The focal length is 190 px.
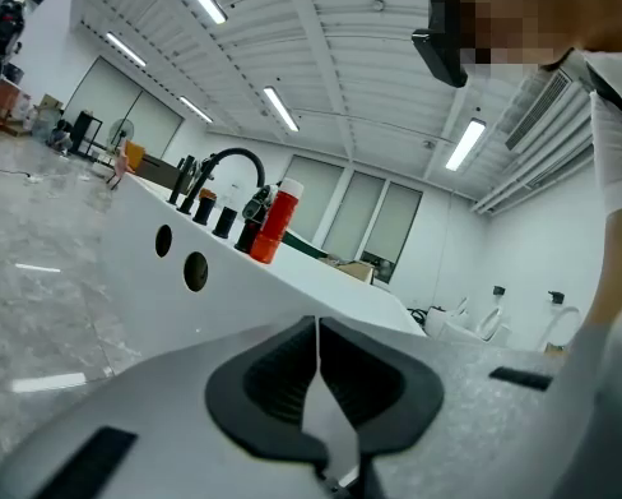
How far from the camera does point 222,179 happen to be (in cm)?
507.9

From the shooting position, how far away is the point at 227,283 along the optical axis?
465 millimetres

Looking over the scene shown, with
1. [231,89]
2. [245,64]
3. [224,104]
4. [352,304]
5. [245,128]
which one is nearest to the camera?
[352,304]

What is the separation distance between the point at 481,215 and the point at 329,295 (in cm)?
462.1

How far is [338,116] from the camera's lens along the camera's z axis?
2.805 metres

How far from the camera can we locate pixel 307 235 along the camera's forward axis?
462.1 cm

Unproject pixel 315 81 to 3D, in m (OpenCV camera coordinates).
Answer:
(0.055, -2.602, 2.327)

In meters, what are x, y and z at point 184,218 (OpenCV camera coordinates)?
(-0.398, -0.087, 0.538)

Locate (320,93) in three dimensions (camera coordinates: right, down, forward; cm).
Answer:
(14.8, -257.7, 258.9)

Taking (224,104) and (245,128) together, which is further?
(245,128)

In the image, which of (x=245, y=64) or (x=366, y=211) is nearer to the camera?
(x=245, y=64)

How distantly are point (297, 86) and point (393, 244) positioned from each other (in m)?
3.621

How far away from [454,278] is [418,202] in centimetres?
180.0

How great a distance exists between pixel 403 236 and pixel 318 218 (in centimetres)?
200.4

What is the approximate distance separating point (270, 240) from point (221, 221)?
171mm

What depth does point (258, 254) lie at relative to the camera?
46.7 cm

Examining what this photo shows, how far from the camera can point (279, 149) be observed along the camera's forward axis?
4.852 meters

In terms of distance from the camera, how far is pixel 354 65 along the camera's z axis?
1.794 meters

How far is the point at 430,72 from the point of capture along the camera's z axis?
4.639 ft

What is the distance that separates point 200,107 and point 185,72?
1179 mm

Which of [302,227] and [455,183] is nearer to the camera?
[455,183]

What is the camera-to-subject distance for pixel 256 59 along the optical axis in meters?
2.167

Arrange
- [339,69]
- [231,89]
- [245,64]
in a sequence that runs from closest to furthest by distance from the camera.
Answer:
[339,69] → [245,64] → [231,89]
